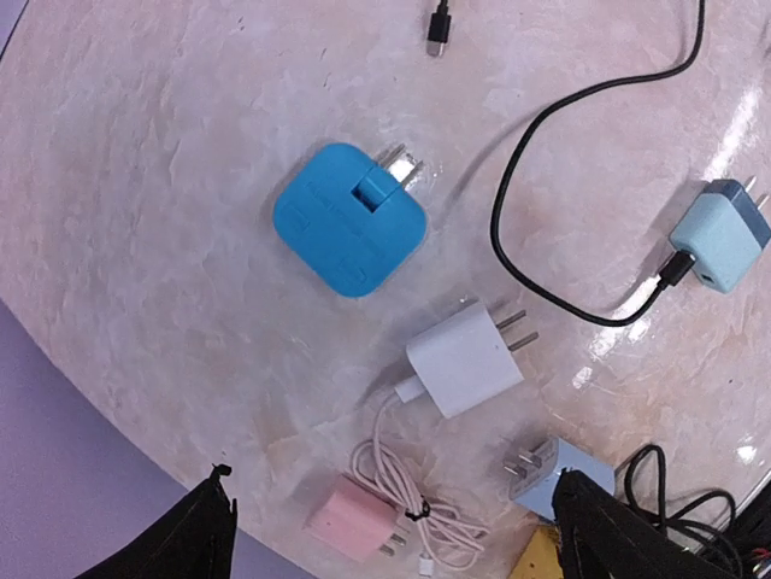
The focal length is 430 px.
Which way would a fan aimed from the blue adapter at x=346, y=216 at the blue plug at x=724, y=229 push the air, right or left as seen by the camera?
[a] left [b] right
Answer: [b]
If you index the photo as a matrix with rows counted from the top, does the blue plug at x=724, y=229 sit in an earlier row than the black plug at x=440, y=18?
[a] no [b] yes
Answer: [a]
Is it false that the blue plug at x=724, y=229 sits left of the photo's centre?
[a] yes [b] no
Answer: [a]
